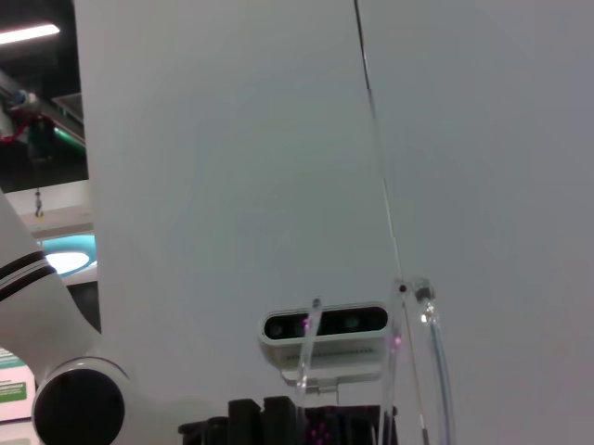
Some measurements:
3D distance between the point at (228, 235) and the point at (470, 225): 31.3 cm
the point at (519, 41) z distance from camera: 73.6 cm
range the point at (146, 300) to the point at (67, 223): 278.3 cm
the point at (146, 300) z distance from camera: 74.0 cm
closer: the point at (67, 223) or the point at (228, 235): the point at (228, 235)
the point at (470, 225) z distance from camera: 71.5 cm
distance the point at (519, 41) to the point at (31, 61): 287.4 cm
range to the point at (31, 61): 296.8 cm
